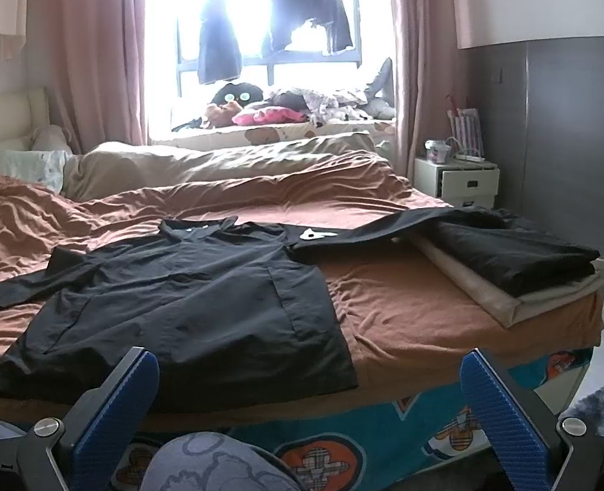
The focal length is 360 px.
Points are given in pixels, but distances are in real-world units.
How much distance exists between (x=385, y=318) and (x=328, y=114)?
1.781 m

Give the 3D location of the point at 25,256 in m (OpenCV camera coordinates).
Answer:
(-0.851, 0.033, 0.890)

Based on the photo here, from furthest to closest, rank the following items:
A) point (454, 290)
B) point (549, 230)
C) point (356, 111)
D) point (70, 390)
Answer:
point (356, 111)
point (549, 230)
point (454, 290)
point (70, 390)

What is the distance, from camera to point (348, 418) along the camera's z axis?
1.519ft

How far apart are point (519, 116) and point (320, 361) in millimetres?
1805

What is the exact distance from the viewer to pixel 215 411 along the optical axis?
1.381 ft

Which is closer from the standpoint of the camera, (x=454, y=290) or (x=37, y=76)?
(x=454, y=290)

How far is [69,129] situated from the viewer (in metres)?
1.698

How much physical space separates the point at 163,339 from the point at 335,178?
2.978ft

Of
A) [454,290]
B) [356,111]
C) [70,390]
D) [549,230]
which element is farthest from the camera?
[356,111]

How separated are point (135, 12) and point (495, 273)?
205.0 cm

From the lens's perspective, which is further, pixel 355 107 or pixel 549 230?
pixel 355 107

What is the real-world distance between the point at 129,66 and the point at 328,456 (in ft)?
6.541

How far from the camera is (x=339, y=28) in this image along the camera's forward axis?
6.880 ft

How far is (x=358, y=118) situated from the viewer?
219.5 centimetres

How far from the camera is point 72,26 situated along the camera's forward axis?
1489 millimetres

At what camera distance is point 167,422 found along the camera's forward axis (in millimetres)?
427

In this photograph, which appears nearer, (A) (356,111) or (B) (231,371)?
(B) (231,371)

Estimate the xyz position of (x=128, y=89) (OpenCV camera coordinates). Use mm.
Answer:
(-946, -850, 1707)

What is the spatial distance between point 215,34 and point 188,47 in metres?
0.546

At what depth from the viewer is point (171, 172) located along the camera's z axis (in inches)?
56.97

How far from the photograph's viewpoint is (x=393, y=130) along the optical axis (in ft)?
6.859

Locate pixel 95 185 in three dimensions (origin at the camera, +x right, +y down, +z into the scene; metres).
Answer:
(-0.847, -0.248, 1.319)
